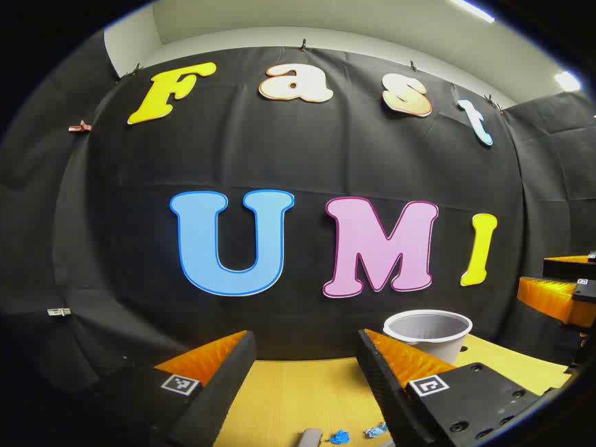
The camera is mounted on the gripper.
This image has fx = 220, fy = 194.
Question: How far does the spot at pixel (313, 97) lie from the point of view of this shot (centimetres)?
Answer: approx. 50.3 centimeters

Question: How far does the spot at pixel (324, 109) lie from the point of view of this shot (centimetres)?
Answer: approx. 51.0 centimeters

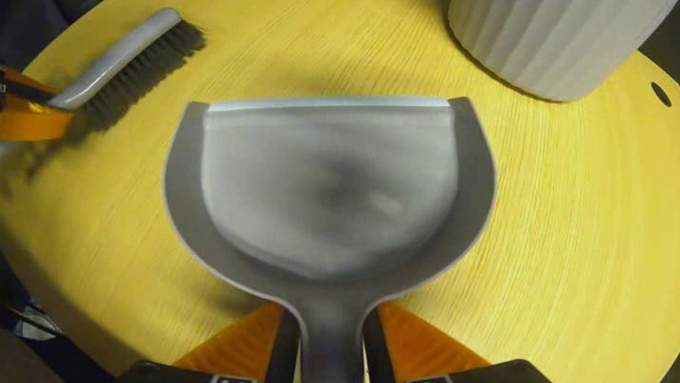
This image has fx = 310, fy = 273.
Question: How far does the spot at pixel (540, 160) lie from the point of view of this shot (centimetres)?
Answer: approx. 20.0 centimeters

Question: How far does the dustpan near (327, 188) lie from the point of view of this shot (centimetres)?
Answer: approx. 17.4 centimeters

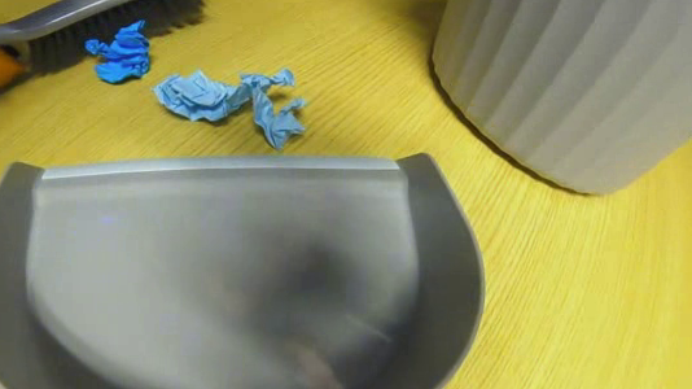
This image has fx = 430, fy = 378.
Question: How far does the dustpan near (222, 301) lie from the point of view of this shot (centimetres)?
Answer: approx. 15.7 centimeters

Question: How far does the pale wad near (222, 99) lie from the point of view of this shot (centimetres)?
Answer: approx. 22.8 centimeters

